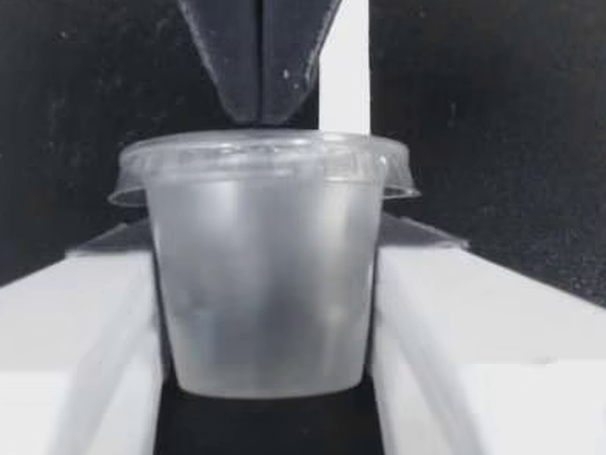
camera-to-point at <181, 48> distance: 168 mm
the point at <101, 136> distance from lens: 165 mm
the point at <14, 11> camera range: 175 mm
